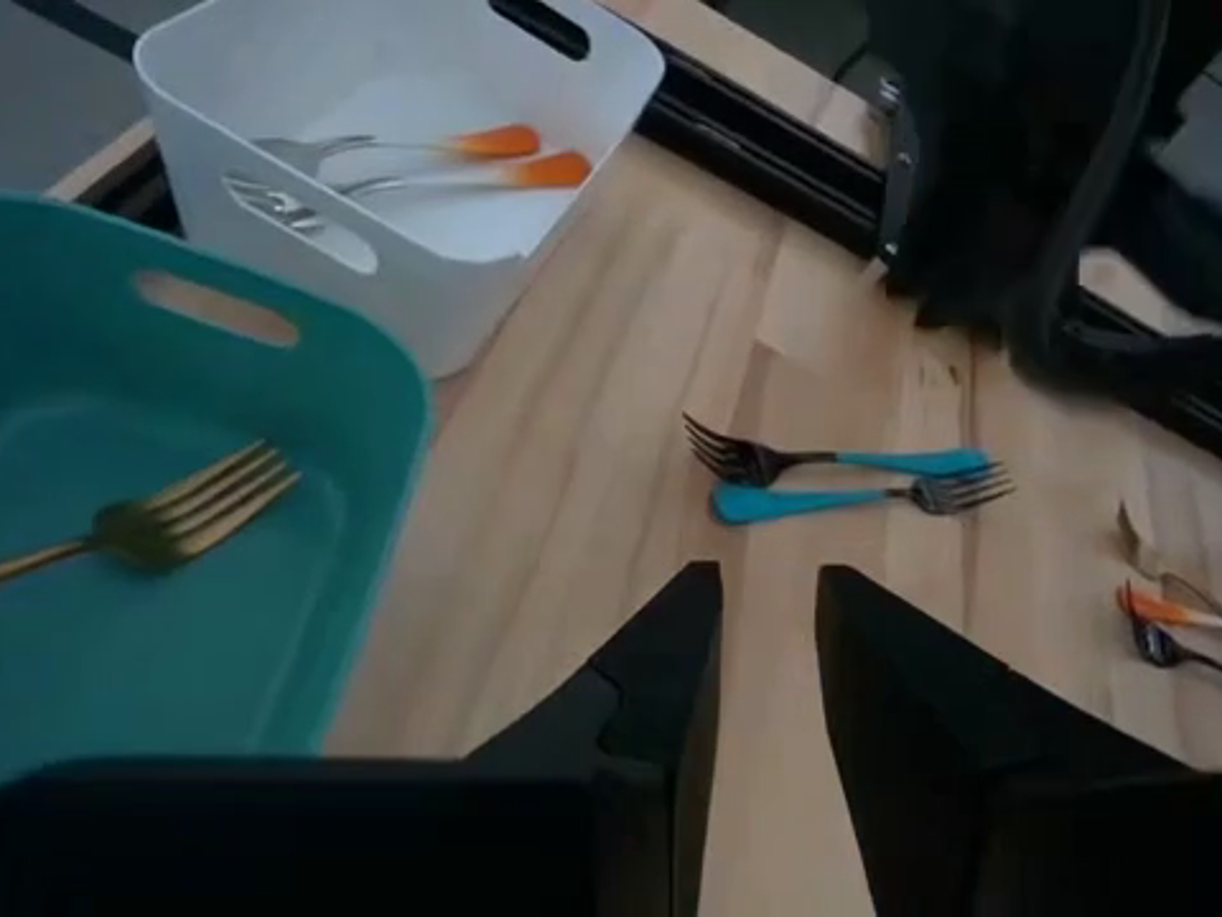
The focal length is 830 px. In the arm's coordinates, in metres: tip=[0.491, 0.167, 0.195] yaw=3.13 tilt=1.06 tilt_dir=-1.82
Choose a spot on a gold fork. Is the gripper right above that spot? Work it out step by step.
Gold fork: at (161, 531)
Where the gripper would land: (495, 893)
Offset right in the image ~ -0.124 m
Offset up in the image ~ 0.091 m
Image right, in the arm's axes = (cos(yaw), sin(yaw)) = (cos(3.13), sin(3.13)) = (-1.000, 0.012)
Image up, in the arm's axes = (-sin(yaw), cos(yaw)) = (-0.012, -1.000)
Move = offset right * image right + offset up * image up = -0.124 * (-1.000, 0.012) + 0.091 * (-0.012, -1.000) = (0.123, -0.092) m
Target = tip + move = (0.491, 0.167) + (0.123, -0.092) = (0.614, 0.075) m
Distance to move = sqrt(0.123**2 + (-0.092)**2) = 0.154 m
Lined up (within 0.02 m)? 0.154 >= 0.02, so no
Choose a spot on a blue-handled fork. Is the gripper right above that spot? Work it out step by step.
Blue-handled fork: at (744, 462)
Where the gripper would land: (495, 893)
Offset right in the image ~ 0.085 m
Offset up in the image ~ 0.189 m
Image right, in the arm's axes = (cos(yaw), sin(yaw)) = (cos(3.13), sin(3.13)) = (-1.000, 0.012)
Image up, in the arm's axes = (-sin(yaw), cos(yaw)) = (-0.012, -1.000)
Move = offset right * image right + offset up * image up = 0.085 * (-1.000, 0.012) + 0.189 * (-0.012, -1.000) = (-0.087, -0.188) m
Target = tip + move = (0.491, 0.167) + (-0.087, -0.188) = (0.404, -0.021) m
Distance to move = sqrt((-0.087)**2 + (-0.188)**2) = 0.207 m
Lined up (within 0.02 m)? 0.207 >= 0.02, so no
